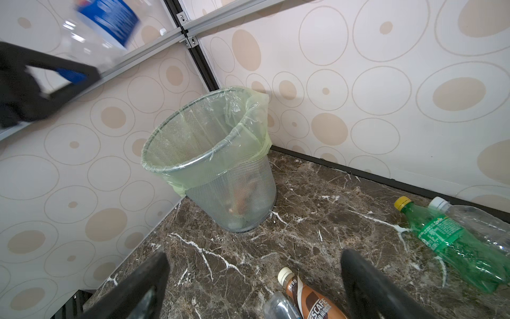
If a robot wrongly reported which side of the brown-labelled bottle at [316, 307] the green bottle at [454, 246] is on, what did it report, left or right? left
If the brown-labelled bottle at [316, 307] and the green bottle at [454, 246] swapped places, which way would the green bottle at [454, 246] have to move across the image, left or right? left
